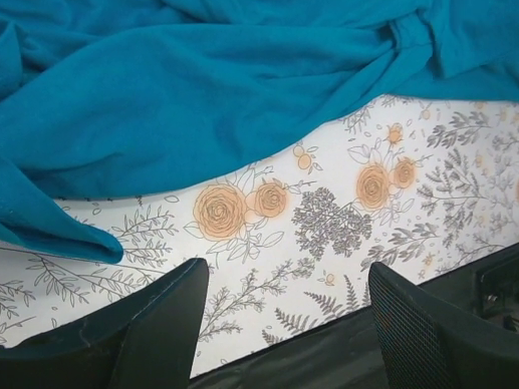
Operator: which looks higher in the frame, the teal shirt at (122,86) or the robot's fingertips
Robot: the teal shirt at (122,86)
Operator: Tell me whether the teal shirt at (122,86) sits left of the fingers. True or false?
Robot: true
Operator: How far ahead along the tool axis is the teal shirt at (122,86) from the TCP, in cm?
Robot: 10.8 cm
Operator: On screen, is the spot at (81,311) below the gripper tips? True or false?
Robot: true
